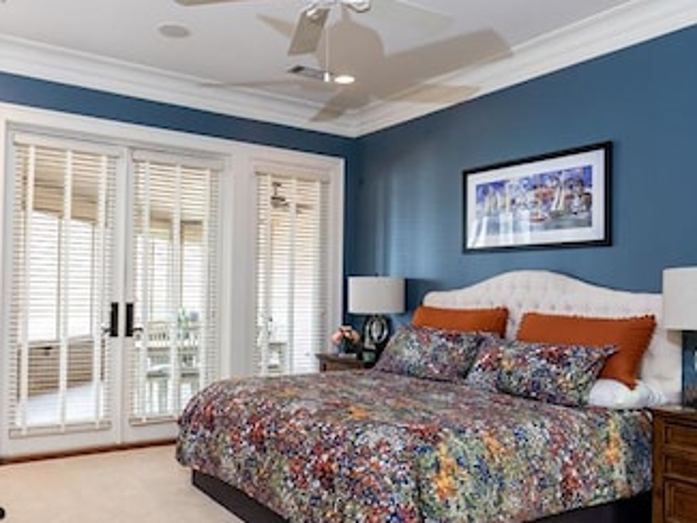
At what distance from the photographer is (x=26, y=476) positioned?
421cm

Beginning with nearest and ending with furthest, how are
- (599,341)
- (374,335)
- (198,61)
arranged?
(599,341) → (198,61) → (374,335)

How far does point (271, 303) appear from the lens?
19.3 ft

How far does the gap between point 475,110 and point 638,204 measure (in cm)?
161

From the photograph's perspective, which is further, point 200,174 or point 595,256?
point 200,174

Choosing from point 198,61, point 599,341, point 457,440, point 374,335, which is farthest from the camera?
point 374,335

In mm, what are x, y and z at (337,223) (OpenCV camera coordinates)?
(-120, -353, 6287)

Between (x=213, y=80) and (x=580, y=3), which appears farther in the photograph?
(x=213, y=80)

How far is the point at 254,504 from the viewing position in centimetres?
341

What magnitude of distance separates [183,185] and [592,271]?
3.26m

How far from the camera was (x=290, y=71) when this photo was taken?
5049mm

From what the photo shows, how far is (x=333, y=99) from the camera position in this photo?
5.87 metres

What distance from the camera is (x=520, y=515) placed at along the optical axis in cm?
287

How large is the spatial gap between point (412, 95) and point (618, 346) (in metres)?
2.82

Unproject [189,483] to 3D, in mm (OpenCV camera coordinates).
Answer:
(-1044, 1453, 4174)

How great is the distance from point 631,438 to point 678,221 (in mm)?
1310

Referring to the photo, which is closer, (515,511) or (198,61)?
(515,511)

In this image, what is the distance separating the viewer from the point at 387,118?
6.06 metres

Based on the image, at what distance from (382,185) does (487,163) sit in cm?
130

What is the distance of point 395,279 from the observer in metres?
5.62

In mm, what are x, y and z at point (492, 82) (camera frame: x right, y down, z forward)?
(1065, -1343, 5070)

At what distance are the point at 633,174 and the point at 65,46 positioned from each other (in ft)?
12.9

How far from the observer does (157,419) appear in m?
5.26
